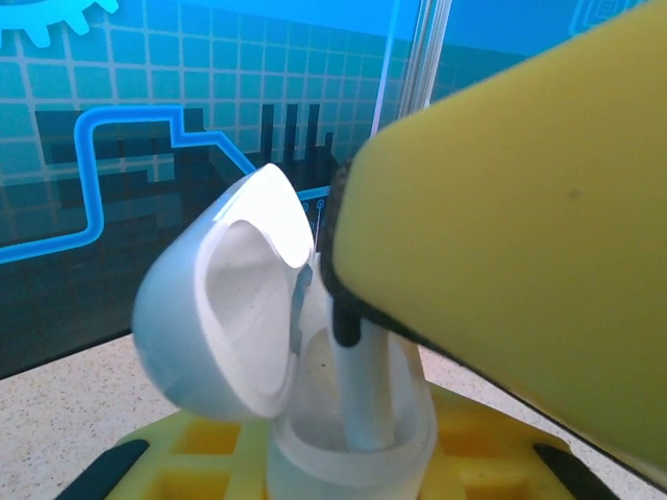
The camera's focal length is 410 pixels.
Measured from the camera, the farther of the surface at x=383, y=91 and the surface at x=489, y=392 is the surface at x=383, y=91.
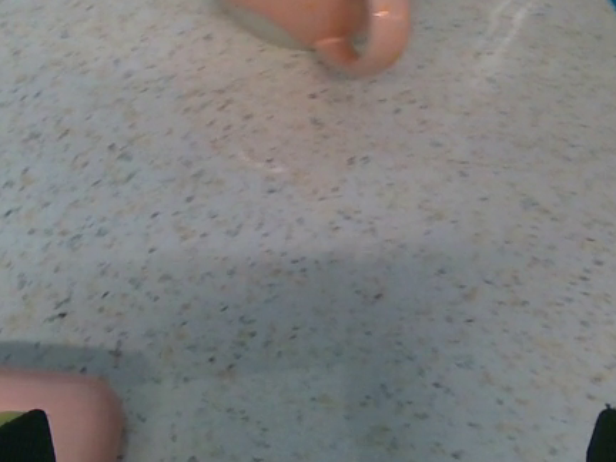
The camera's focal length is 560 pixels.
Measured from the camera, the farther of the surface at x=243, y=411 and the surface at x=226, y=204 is the surface at x=226, y=204.
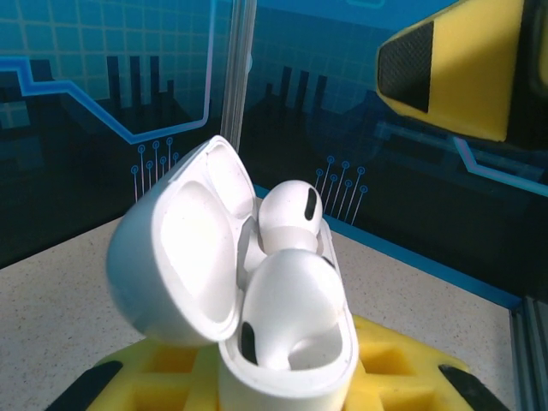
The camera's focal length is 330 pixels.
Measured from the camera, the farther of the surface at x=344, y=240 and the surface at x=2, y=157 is the surface at x=344, y=240.
